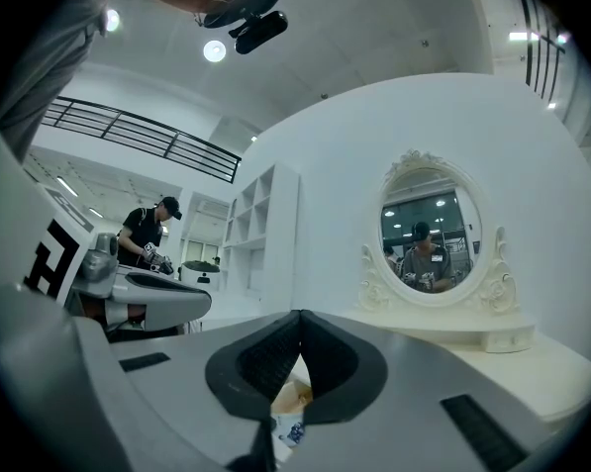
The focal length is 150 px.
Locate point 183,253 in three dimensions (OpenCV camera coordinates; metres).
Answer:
(-3.936, 0.616, 4.568)

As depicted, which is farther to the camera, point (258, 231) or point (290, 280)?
point (258, 231)

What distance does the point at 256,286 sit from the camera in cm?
142.4

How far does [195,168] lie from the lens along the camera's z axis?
8.610 ft

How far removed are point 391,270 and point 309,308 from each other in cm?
55.0

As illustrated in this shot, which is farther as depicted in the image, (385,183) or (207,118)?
(207,118)

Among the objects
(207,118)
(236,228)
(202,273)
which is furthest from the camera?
(207,118)

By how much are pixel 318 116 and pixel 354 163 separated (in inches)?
37.50

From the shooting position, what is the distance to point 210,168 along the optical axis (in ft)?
9.579

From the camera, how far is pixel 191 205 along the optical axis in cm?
315.3

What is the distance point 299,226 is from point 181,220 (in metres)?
2.391

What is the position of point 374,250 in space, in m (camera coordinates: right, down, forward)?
(0.376, 0.070, 0.657)

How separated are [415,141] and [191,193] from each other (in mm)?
3251

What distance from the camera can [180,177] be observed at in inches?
93.75

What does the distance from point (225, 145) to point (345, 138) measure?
384.2cm

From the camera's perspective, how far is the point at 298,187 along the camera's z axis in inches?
49.87

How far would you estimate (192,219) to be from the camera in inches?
149.52

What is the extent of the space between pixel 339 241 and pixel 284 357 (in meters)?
0.812

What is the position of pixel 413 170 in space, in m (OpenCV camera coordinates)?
(0.588, -0.331, 0.596)

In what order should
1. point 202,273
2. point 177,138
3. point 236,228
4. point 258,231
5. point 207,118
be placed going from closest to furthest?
point 258,231 → point 236,228 → point 202,273 → point 177,138 → point 207,118

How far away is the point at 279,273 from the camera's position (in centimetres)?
99.3

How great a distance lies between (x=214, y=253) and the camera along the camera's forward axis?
16.667 feet

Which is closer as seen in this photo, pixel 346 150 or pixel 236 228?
pixel 346 150
